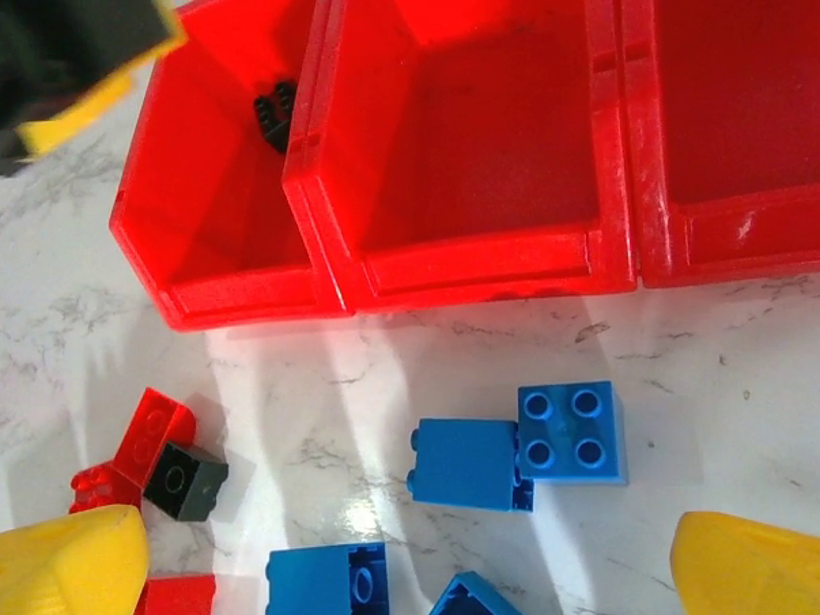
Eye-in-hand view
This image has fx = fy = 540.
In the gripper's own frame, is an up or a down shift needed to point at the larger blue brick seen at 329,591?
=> down
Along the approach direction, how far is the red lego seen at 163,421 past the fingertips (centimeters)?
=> 17 centimeters
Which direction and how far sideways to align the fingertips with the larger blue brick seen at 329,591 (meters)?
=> left by 0.03 meters
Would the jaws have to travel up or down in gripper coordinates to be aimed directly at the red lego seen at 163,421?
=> down
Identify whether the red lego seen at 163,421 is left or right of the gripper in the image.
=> left
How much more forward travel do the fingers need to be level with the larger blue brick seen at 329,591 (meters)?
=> 0.07 meters
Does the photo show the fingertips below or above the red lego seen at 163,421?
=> below
